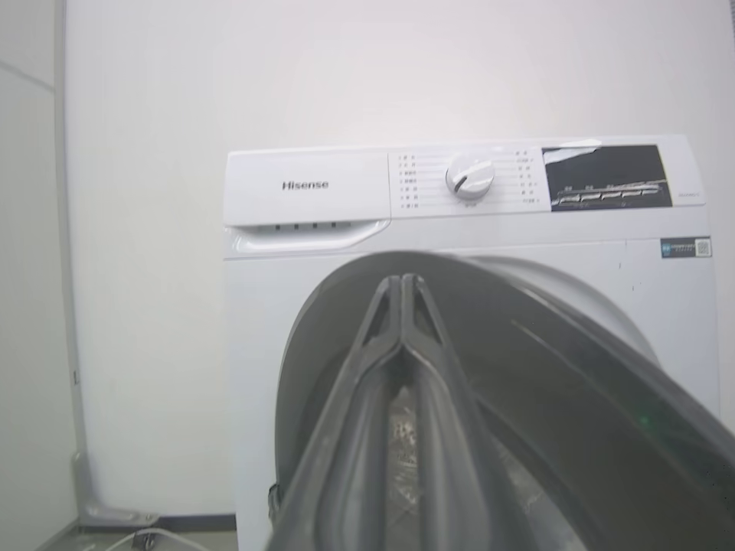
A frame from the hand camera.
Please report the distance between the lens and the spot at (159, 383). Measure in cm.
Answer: 109.7 centimeters
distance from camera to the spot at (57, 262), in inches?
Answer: 42.0 inches
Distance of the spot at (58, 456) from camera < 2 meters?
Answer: Yes
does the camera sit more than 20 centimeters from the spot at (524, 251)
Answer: Yes
